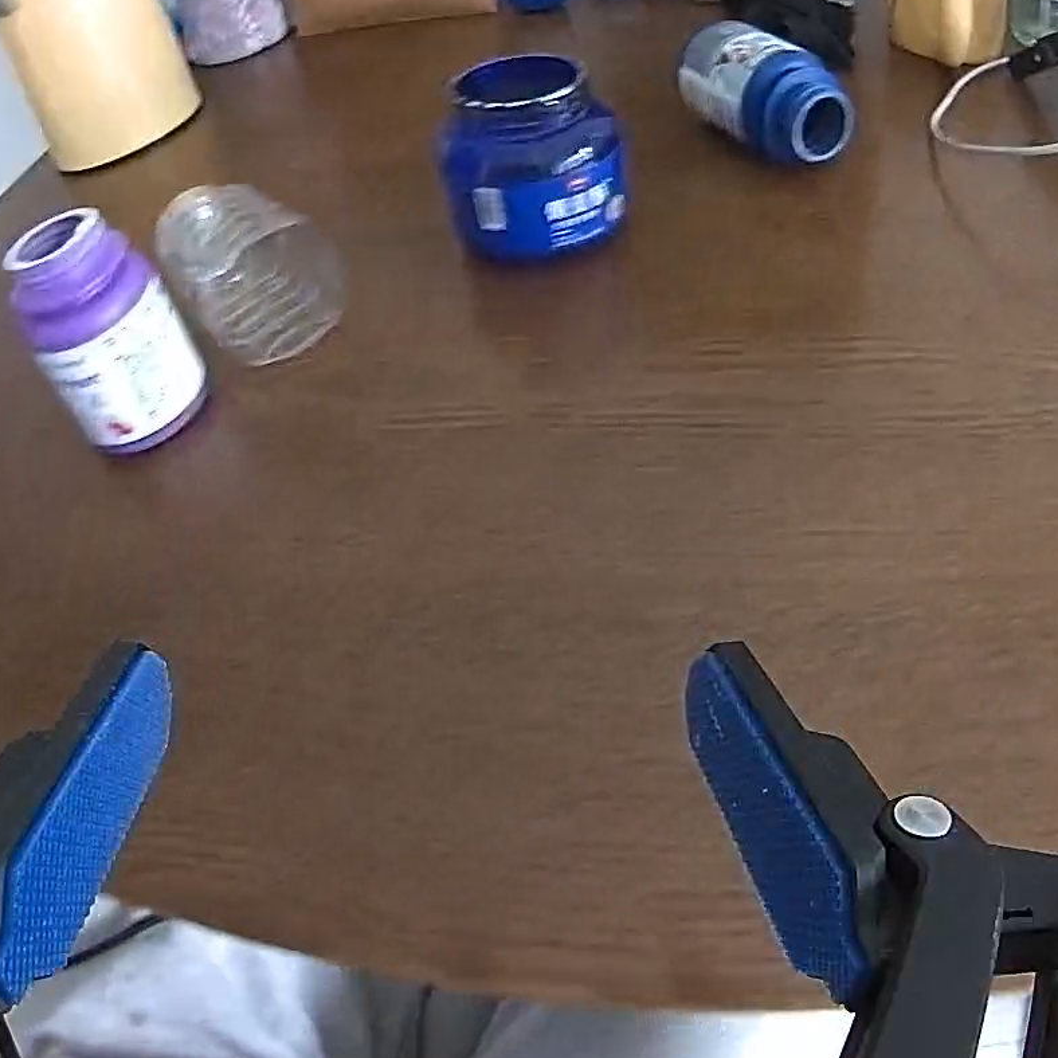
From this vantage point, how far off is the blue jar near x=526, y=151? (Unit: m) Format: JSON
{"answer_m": 0.343}
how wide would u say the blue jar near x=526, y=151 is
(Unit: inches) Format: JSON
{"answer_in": 3.3}
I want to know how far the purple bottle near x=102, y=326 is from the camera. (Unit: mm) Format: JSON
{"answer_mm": 307}
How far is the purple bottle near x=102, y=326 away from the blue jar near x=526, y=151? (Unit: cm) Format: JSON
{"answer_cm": 19.2}
